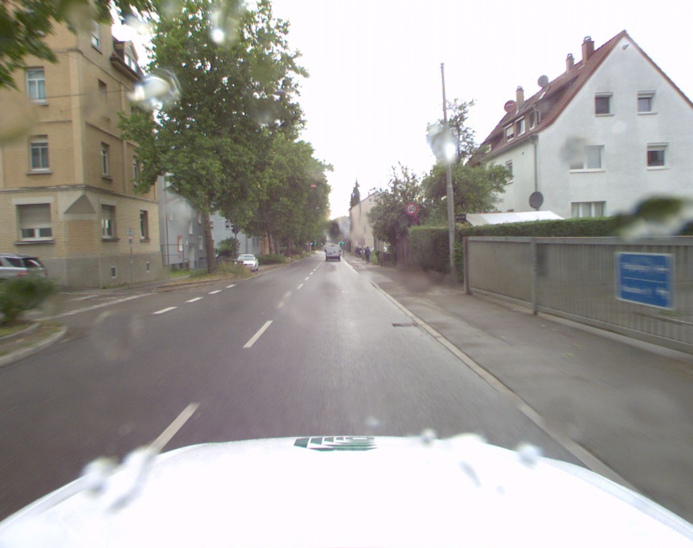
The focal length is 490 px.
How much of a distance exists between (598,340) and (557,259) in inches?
96.8

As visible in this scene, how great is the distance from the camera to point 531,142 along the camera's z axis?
86.3ft

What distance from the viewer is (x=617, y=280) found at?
7.57m

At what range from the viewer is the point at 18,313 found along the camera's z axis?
10.2 m

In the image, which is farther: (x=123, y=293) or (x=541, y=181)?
(x=541, y=181)

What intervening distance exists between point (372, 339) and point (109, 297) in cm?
1489

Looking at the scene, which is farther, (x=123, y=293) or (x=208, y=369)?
(x=123, y=293)

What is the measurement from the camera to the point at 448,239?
19.7 m

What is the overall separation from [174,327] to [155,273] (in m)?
23.1

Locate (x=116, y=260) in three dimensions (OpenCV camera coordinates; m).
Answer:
(-12.44, -0.76, 25.98)

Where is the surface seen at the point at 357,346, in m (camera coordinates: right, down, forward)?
(0.16, 1.15, 8.04)

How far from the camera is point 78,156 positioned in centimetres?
2267

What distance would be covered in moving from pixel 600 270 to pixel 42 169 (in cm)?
2434

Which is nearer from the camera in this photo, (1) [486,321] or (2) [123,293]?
(1) [486,321]

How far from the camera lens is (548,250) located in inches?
393

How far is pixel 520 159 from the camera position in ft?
91.7

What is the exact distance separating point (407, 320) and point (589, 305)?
3750mm

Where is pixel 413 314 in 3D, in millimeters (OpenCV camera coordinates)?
(1554, 924, 11767)

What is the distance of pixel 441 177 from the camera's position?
22515 mm

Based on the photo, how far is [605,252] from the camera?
26.1ft

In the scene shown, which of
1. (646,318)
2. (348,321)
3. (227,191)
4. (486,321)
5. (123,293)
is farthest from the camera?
(227,191)

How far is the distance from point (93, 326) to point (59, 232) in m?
14.6

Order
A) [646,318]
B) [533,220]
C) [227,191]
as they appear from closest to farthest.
1. [646,318]
2. [533,220]
3. [227,191]
